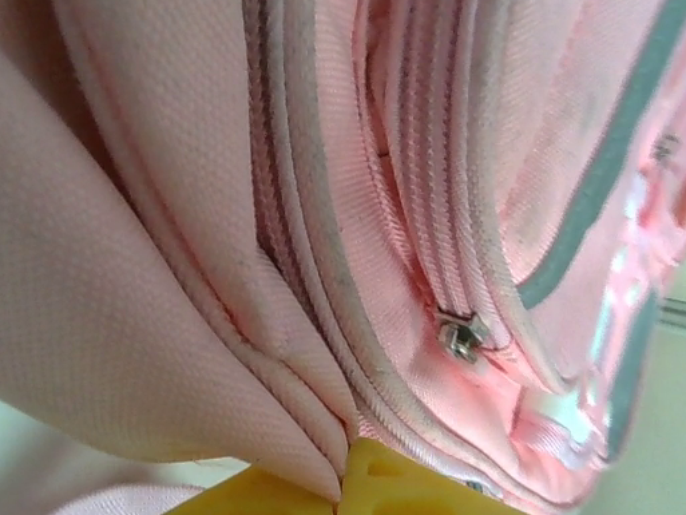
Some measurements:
- What distance is the spot at pixel <158, 90> from the camera at? Answer in a sentence.
- The camera's distance to the spot at pixel <158, 90> comes out to 5.9 cm.
- How far back from the lens is the spot at pixel <106, 117>? Use a full sentence.
- From the lens, the spot at pixel <106, 117> is about 6.2 cm away.
- How much depth separates the spot at pixel <193, 131> from the spot at pixel <619, 507>? Use a full sentence.
- The depth gap between the spot at pixel <193, 131> and the farther spot at pixel <619, 507> is 66.1 cm.
- Tell me the distance from the camera to the spot at pixel <277, 506>. Use a full sentence.
- The estimated depth of the spot at pixel <277, 506> from the camera is 7.0 cm.
- What's the depth to the spot at pixel <371, 491>? Use a full sentence.
- The camera depth at the spot at pixel <371, 491> is 7.2 cm.
